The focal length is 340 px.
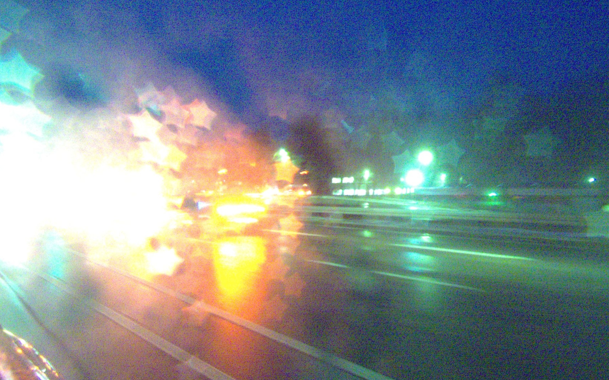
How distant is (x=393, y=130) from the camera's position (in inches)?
2196

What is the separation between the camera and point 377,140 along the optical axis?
52.4 metres

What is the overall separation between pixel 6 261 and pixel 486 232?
13.6 meters

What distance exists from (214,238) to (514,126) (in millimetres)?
34332

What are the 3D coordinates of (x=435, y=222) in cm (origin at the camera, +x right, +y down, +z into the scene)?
(537, 130, 1393)

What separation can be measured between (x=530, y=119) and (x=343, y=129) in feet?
65.8

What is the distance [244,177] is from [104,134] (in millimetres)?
20166

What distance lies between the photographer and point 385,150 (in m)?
56.3

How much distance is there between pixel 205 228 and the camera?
12403 mm

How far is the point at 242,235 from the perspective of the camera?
12.1m

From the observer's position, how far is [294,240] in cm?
1075

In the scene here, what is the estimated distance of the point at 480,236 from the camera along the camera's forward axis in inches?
454

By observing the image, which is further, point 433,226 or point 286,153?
point 286,153

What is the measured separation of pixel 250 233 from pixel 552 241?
31.6ft

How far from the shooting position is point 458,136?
83.6ft

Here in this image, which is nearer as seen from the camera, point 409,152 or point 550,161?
point 550,161

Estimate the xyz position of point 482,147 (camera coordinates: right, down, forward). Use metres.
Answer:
(13.02, -3.06, 24.89)

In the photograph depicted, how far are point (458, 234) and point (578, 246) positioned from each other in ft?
11.2

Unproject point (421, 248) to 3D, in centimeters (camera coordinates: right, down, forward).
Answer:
(313, 151, 908)

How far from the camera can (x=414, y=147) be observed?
54.9 meters

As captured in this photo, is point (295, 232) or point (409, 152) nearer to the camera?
point (295, 232)

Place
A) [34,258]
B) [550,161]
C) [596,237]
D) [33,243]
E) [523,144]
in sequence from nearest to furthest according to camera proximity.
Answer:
[34,258]
[596,237]
[33,243]
[550,161]
[523,144]

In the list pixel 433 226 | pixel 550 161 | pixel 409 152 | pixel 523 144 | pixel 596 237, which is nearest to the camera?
pixel 596 237
